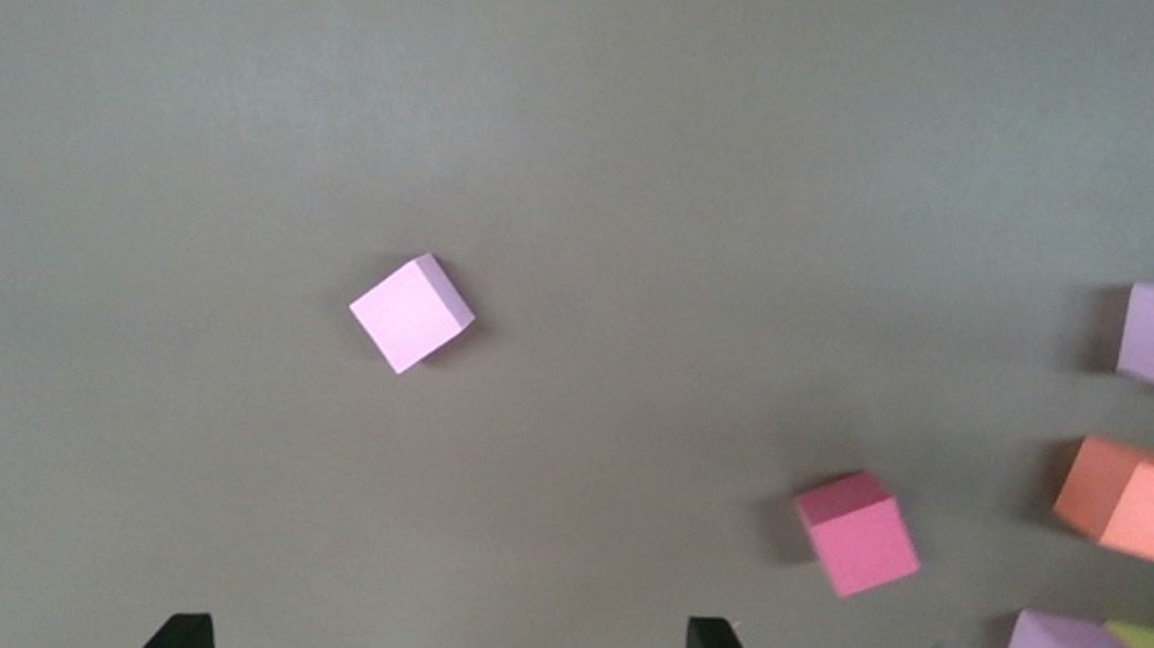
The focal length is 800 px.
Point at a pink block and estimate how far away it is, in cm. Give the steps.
Pixel: (413, 310)
Edge pixels: (388, 278), (437, 347)
Size in the image = √((437 - 388)² + (347 - 278)²) = 85 px
Actual size ≈ 6.0 cm
Depth = focal length × actual size / size in the image = 800 × 6.0 / 85 = 56.5 cm
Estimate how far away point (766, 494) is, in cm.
63.2
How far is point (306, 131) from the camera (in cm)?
61.4
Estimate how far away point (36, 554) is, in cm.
72.4
